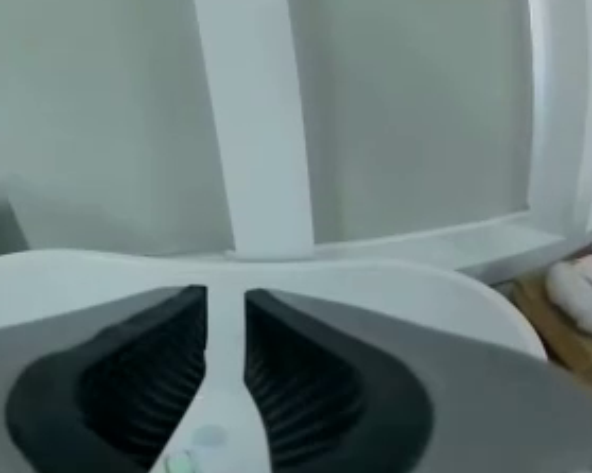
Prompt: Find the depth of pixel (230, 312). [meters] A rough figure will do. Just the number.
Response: 0.90

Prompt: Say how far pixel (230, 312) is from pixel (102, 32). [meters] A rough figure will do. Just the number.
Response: 0.89

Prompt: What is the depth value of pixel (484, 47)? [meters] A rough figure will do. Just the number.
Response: 0.84

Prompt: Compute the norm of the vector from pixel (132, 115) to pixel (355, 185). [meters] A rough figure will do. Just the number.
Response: 0.71

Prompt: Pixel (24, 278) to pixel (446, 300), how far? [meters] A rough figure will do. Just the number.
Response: 1.09

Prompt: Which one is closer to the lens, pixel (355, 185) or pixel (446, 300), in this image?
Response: pixel (446, 300)

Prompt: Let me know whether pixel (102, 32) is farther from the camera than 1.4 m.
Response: nope

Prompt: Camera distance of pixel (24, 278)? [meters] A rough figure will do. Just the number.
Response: 0.72

